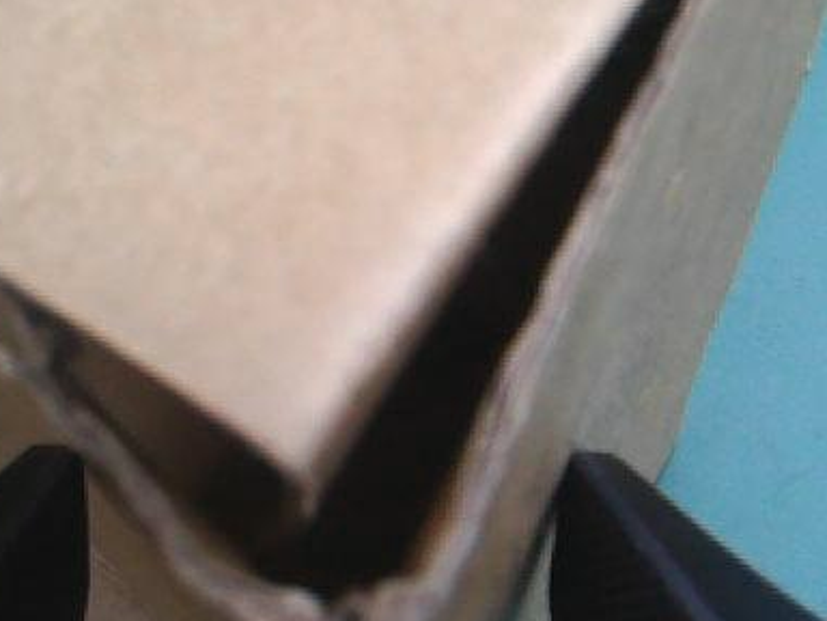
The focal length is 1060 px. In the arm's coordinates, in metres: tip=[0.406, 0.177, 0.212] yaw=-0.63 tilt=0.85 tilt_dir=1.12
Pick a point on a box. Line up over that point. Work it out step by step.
Box: at (315, 126)
Spot straight below the gripper: (321, 523)
Offset right in the picture ≈ 0.010 m
Offset up in the picture ≈ 0.013 m
Picture right, in the arm's axes = (cos(yaw), sin(yaw)) = (cos(-0.63), sin(-0.63)) = (0.808, -0.589)
Picture up, in the arm's axes = (-sin(yaw), cos(yaw)) = (0.589, 0.808)
Move = offset right × picture right + offset up × picture up = 0.010 × (0.808, -0.589) + 0.013 × (0.589, 0.808) = (0.016, 0.005) m
Target = tip + move = (0.406, 0.177) + (0.016, 0.005) = (0.422, 0.182) m
Length of the move = √(0.016² + 0.005²) = 0.017 m
Lined up already (within 0.02 m)? 0.017 < 0.02, so yes
